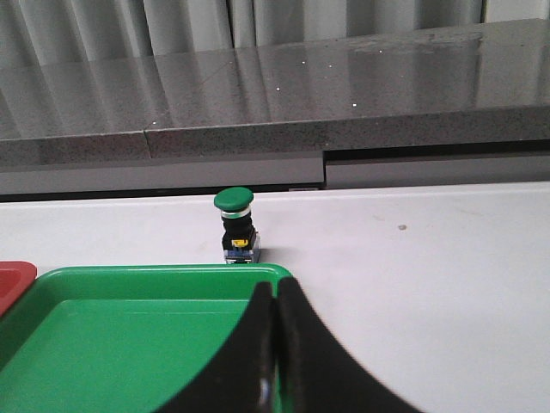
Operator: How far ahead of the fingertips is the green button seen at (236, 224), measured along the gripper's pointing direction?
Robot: For the fingertips to be even with the green button seen at (236, 224), the arm must advance 26.8 centimeters.
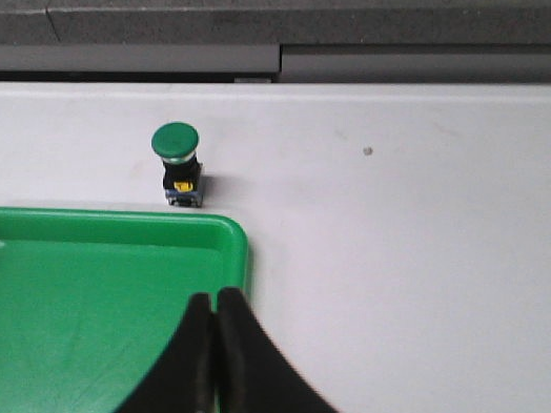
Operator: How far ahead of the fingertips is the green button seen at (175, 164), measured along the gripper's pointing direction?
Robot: For the fingertips to be even with the green button seen at (175, 164), the arm must advance 30.2 centimeters.
